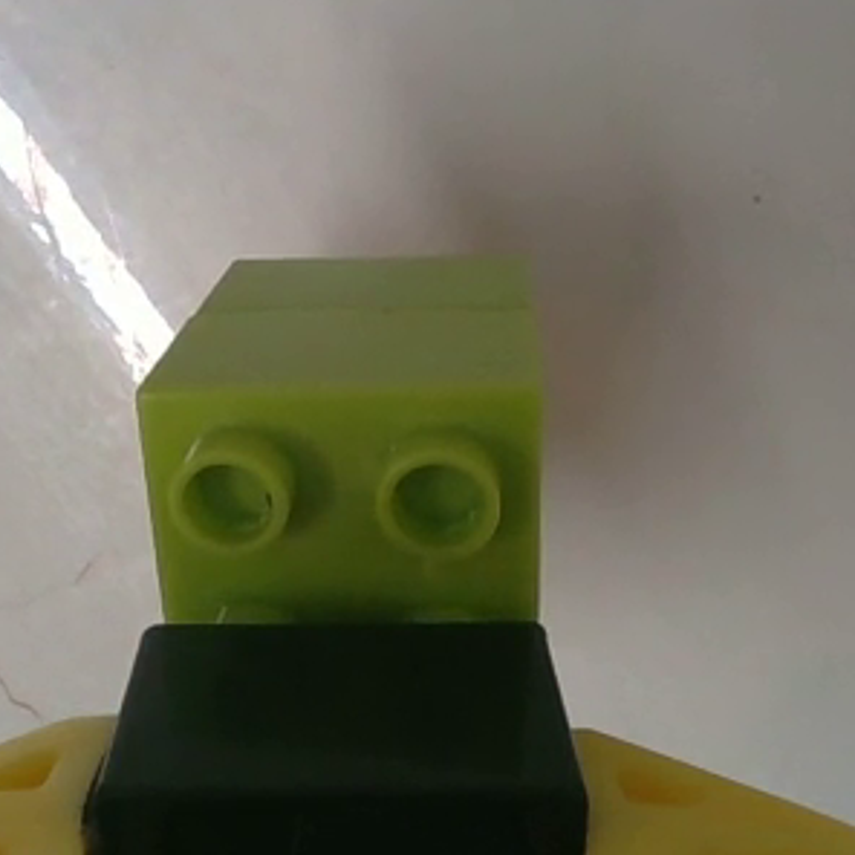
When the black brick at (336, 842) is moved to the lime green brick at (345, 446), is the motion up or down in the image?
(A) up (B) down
A
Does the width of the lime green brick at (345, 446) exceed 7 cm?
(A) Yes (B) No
B
